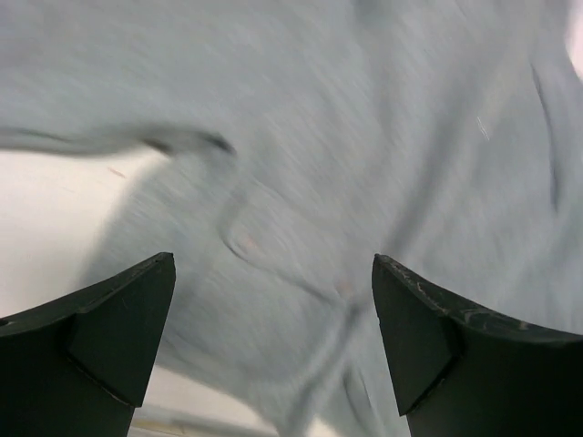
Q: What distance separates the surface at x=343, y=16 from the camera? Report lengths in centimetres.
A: The surface at x=343, y=16 sits about 35 cm away.
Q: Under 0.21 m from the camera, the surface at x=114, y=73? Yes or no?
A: No
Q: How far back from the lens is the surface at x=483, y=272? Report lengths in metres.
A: 0.46 m.
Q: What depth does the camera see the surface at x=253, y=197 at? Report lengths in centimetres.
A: Depth: 37 cm.
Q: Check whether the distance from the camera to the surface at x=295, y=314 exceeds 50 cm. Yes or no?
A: No
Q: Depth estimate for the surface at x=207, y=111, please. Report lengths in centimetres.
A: Around 33 cm.
